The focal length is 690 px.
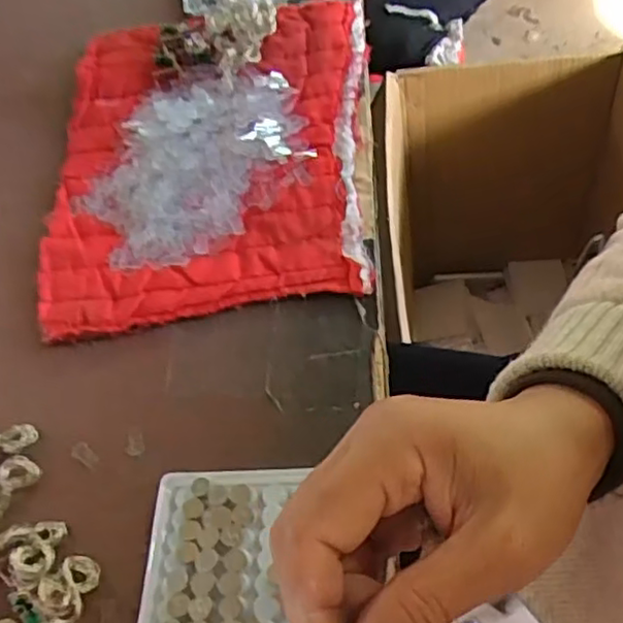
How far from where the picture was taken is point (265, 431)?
0.387 metres

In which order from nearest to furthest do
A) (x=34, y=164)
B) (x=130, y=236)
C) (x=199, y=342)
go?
(x=199, y=342) < (x=130, y=236) < (x=34, y=164)

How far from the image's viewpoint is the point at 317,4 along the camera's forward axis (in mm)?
611

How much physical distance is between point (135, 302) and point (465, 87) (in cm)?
60.9

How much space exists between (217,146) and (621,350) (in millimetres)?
344

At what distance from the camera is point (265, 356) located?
0.425m

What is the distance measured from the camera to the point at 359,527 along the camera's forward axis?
19.7 centimetres

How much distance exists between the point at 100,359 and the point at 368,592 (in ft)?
0.903

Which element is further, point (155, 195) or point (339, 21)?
point (339, 21)

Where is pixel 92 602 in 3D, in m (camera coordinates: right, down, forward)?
(-0.110, 0.148, 0.355)

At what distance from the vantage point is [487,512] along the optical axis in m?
0.201

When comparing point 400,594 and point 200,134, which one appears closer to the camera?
point 400,594

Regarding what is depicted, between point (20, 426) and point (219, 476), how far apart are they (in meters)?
0.126

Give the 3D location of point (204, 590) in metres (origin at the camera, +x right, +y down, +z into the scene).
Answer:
(-0.053, 0.139, 0.342)

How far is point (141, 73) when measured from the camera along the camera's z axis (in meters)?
0.578

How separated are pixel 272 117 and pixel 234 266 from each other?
0.136 metres

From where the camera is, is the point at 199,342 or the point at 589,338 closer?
the point at 589,338

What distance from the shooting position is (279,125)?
20.44 inches

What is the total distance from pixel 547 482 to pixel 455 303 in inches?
37.94

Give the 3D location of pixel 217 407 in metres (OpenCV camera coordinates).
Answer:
(-0.053, 0.056, 0.400)

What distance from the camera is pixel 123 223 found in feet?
1.621

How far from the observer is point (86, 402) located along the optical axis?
425mm

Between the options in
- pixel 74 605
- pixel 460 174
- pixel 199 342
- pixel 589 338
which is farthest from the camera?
pixel 460 174
